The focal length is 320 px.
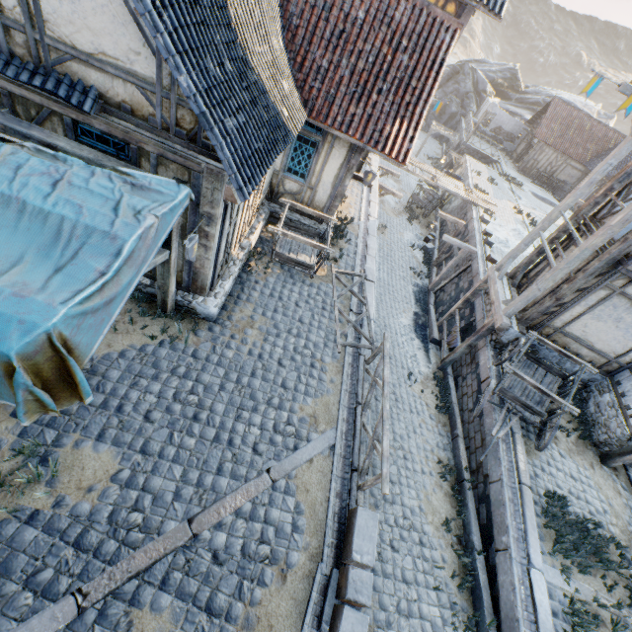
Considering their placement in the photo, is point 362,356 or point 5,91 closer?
point 5,91

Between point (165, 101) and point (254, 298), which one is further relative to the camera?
point (254, 298)

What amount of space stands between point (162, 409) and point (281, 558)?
10.5 ft

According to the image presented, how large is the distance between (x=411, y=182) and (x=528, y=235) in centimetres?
1939

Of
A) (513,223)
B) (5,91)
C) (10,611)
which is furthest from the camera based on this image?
(513,223)

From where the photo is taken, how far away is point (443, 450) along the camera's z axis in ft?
31.2

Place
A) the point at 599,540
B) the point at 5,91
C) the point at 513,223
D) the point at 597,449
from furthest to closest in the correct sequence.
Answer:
the point at 513,223
the point at 597,449
the point at 599,540
the point at 5,91

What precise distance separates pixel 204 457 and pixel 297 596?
2539 mm

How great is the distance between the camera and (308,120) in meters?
8.58

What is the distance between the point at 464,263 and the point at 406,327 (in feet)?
17.1

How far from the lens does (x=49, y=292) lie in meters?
3.12

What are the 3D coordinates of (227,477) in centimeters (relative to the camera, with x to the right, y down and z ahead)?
(-152, 278, 544)

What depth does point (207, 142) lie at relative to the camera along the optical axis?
16.4 feet

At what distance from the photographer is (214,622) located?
4.30 meters

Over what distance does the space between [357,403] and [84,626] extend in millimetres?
5354

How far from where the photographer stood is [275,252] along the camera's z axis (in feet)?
31.4

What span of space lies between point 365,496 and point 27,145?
7.66m

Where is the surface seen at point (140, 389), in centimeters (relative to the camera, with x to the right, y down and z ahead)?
(-323, 136, 583)

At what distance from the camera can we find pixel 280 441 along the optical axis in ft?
20.2

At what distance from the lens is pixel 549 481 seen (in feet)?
26.0

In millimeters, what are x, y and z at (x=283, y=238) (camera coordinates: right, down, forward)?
(-1034, -2497, 10180)

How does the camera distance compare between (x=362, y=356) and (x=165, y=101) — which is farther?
(x=362, y=356)

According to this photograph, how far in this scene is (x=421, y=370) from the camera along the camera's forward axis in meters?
12.1
